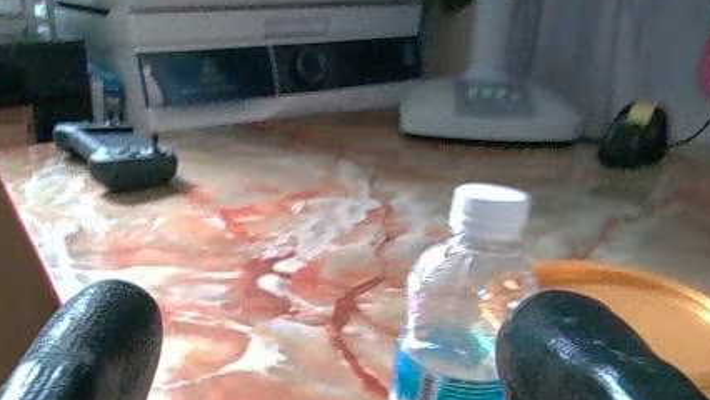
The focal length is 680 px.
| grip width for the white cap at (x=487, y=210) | 27 millimeters |
